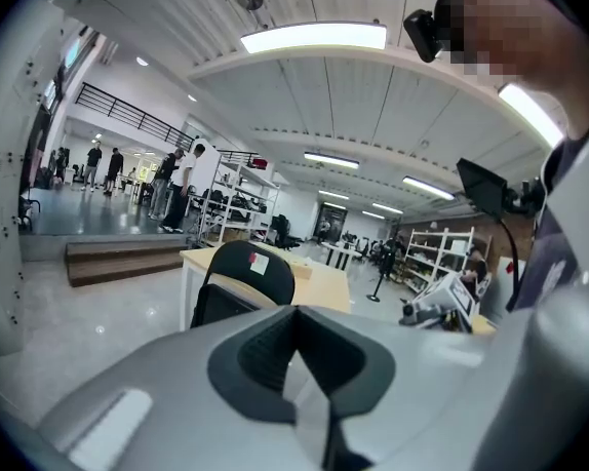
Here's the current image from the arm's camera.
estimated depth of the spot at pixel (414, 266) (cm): 453.8
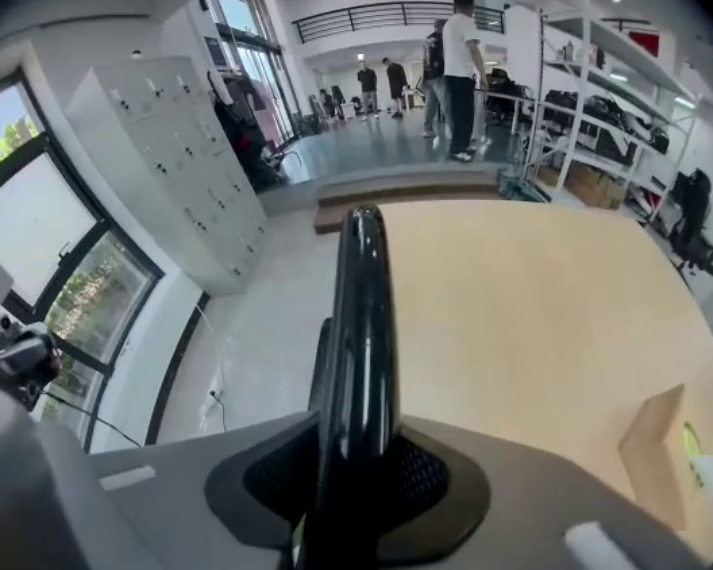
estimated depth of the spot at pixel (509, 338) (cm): 24.6
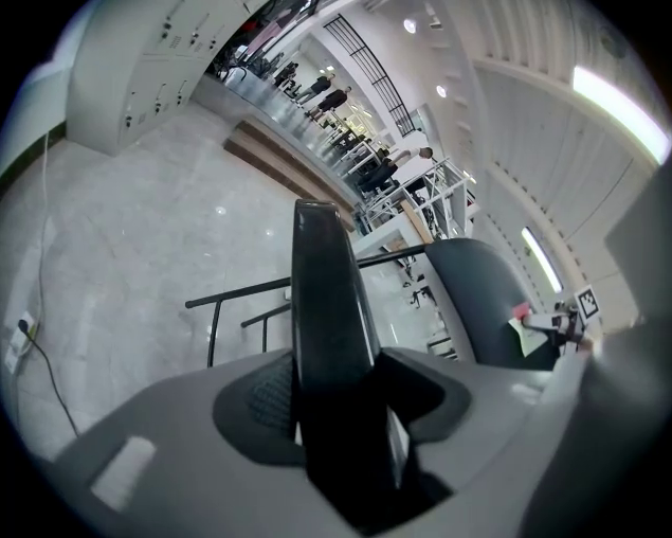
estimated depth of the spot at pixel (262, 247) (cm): 91.0
